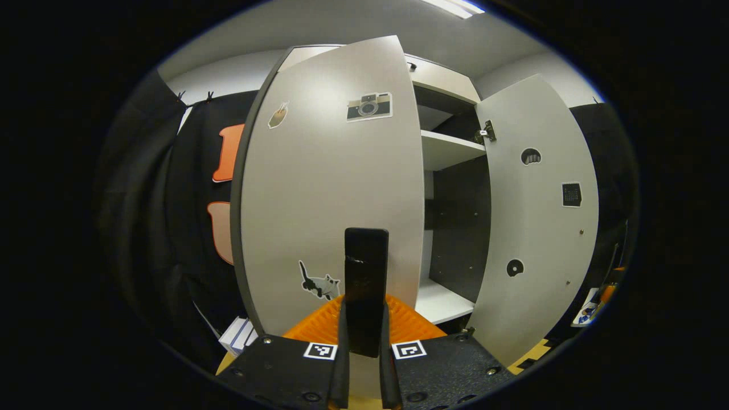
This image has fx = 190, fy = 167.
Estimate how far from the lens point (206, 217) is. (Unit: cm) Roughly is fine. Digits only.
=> 49
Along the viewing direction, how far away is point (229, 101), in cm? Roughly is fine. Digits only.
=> 51
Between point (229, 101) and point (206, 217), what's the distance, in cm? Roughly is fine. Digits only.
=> 58
